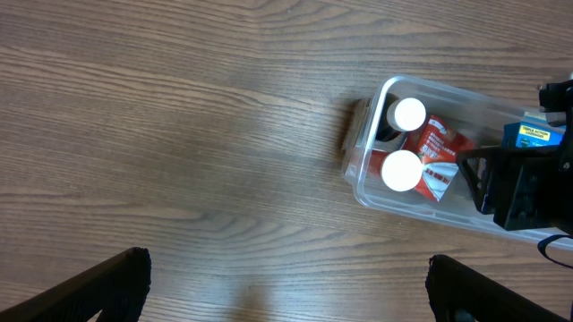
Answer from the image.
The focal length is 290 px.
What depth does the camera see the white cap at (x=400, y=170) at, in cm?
It's roughly 24.1 cm from the lens.
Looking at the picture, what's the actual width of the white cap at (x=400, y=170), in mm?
Something like 35 mm.
